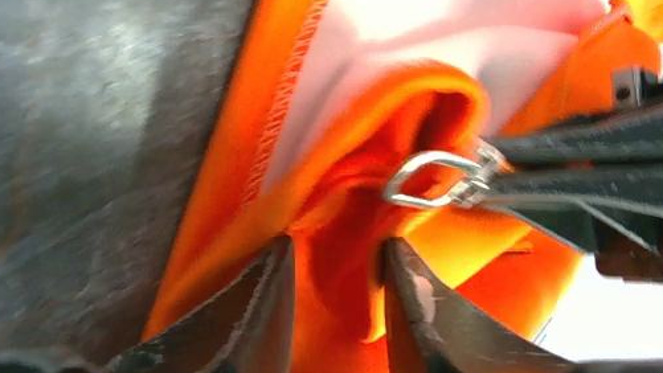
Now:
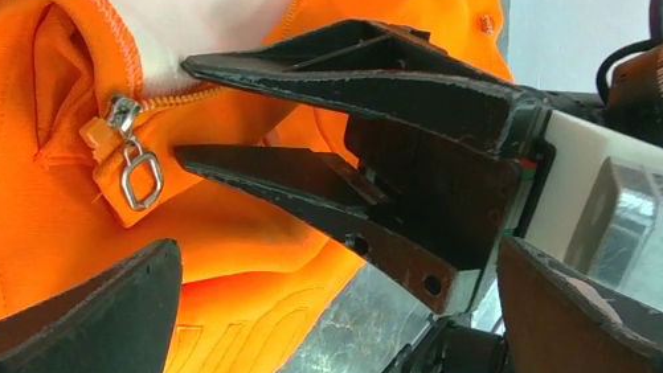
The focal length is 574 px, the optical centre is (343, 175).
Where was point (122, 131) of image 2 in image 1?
moved
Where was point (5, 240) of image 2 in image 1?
hidden
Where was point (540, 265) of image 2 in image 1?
on the gripper
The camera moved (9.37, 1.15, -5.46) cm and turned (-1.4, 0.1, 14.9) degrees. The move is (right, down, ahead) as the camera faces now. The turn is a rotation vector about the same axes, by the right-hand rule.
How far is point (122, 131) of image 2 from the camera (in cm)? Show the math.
In image 1: it moved, so can't triangulate
Depth ≈ 19.6 cm
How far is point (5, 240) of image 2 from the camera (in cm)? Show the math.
In image 1: hidden, so can't triangulate
Depth ≈ 18.6 cm
